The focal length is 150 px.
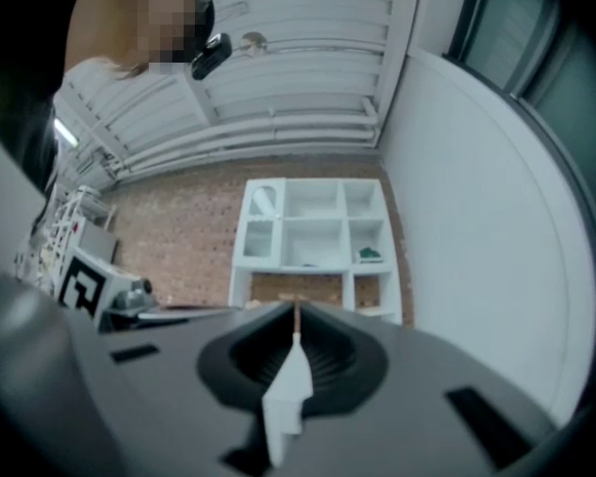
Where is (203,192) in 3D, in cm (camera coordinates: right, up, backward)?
(-104.1, 49.9, -149.5)

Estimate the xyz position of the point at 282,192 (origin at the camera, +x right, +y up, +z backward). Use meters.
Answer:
(-0.106, 0.318, -1.031)

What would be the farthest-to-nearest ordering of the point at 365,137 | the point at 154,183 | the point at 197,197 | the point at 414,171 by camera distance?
the point at 154,183
the point at 197,197
the point at 365,137
the point at 414,171

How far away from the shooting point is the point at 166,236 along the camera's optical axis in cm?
135.9

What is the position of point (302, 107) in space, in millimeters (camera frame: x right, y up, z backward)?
(51, 1416, -1345)

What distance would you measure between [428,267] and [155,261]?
2.433 m

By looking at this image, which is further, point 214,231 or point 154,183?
point 154,183

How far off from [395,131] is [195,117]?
7.350ft

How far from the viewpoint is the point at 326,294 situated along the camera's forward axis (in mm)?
1105

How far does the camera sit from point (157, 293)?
1172 mm

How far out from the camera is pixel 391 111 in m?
1.104

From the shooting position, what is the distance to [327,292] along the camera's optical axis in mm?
1110

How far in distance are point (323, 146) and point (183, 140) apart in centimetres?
154.9

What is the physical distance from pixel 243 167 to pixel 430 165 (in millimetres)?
1724

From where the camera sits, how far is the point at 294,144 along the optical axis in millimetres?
1419

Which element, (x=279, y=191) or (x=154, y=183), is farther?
(x=154, y=183)

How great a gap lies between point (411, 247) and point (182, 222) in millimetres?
2176

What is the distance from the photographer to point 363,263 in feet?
2.862

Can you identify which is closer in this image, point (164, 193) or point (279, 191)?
point (279, 191)

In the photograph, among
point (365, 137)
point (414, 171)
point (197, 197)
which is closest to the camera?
point (414, 171)

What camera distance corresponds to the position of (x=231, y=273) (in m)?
1.203

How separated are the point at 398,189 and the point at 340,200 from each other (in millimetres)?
691

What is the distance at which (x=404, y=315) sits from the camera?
1.008 m
